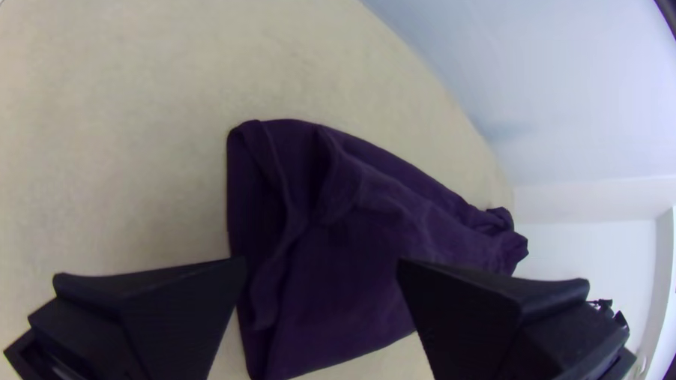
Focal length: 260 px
From the camera, how far is the spot at (x=204, y=348), in cm? Answer in a sentence.
The distance between the lens and the spot at (x=204, y=348) is 6.5cm.

Of the two, the spot at (x=216, y=326) and the spot at (x=400, y=368), which one is farther back? Answer in a sentence.
Comparing how far the spot at (x=216, y=326) and the spot at (x=400, y=368) are from the camera, the farther is the spot at (x=400, y=368).

Which of these two is further from the camera: the spot at (x=293, y=124), the spot at (x=145, y=82)? Answer in a sentence.
Given the spot at (x=293, y=124) and the spot at (x=145, y=82), the farther one from the lens is the spot at (x=293, y=124).

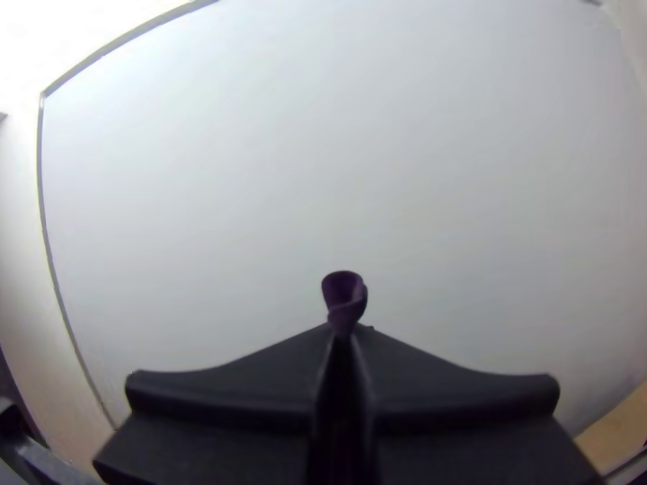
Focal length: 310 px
From the camera, how far is the spot at (x=529, y=259), in cm? Answer in a sentence.
The distance between the lens and the spot at (x=529, y=259) is 43.2cm.

Of the two, the spot at (x=538, y=220) and the spot at (x=92, y=393), which one is farther back? Answer in a sentence.
Comparing how far the spot at (x=538, y=220) and the spot at (x=92, y=393) are from the camera, the farther is the spot at (x=92, y=393).

